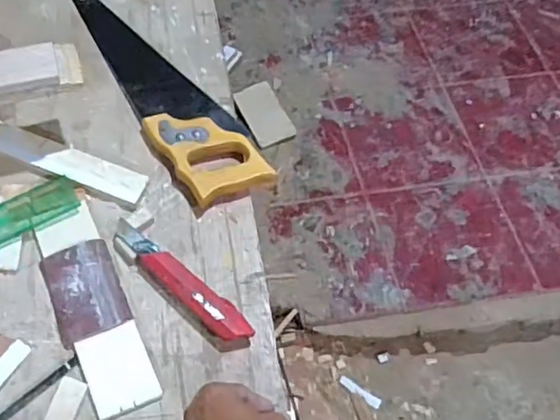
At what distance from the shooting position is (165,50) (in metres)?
0.768

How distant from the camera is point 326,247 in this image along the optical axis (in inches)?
52.26

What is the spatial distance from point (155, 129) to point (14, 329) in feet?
0.907

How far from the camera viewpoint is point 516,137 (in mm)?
1585

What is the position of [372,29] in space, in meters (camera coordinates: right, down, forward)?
(0.261, -0.527, 1.760)

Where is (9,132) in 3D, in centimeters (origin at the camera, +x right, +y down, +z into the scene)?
(-31.4, -9.0, 63.3)

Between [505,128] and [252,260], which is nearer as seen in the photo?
[252,260]

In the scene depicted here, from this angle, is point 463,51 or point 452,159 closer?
point 452,159

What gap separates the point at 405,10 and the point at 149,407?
1.603 meters

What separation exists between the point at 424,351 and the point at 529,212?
1.368ft

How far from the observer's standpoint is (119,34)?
0.783 metres

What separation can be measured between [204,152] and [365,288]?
2.349ft

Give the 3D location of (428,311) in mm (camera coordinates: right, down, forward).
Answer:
(308, 218, 1273)

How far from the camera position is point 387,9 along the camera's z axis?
6.006ft

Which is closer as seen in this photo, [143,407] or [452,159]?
[143,407]

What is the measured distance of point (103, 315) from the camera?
1.799 feet

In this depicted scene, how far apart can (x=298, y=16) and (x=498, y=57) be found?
57.7 centimetres

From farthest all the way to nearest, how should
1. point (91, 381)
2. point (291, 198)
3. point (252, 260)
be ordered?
point (291, 198)
point (252, 260)
point (91, 381)

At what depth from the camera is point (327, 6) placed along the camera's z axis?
1810 millimetres

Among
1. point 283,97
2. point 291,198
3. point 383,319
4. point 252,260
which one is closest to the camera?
point 252,260

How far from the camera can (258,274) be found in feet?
1.996

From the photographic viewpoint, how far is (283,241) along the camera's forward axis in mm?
1324

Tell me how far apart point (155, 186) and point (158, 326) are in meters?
0.168
